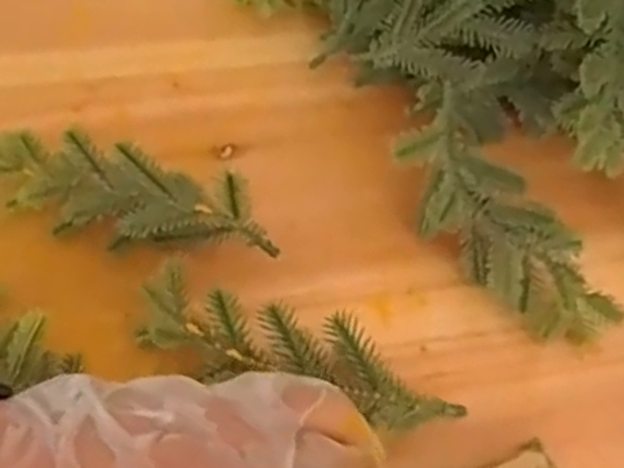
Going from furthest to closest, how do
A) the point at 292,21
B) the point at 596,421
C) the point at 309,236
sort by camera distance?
1. the point at 292,21
2. the point at 309,236
3. the point at 596,421

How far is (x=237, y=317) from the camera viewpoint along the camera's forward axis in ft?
1.024

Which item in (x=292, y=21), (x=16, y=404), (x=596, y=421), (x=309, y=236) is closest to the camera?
(x=16, y=404)

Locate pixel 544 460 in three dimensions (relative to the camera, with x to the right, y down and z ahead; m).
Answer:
(0.086, 0.084, 0.317)

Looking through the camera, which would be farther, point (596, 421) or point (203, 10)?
point (203, 10)

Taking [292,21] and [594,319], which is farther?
[292,21]

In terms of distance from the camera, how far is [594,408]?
337 mm

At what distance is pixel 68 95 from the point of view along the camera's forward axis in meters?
0.391

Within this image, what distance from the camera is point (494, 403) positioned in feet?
1.087

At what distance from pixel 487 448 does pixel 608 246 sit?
0.119m

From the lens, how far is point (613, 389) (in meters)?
0.343

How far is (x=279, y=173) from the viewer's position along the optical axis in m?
0.386

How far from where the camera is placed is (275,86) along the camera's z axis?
1.345ft

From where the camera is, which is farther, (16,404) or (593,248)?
(593,248)

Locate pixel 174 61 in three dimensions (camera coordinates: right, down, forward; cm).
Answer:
(-6.7, -8.3, 41.3)

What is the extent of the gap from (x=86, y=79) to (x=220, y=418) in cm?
22.6

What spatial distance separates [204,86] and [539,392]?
0.205 meters

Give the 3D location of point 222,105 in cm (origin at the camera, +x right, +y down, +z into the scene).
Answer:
(-4.2, -6.0, 40.1)

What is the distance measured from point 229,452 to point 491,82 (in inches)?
8.94

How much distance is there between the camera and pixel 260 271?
1.160ft

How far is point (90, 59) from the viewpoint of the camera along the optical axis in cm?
40.8

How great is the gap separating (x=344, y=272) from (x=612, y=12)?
0.499ft

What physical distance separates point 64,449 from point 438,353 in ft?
0.578
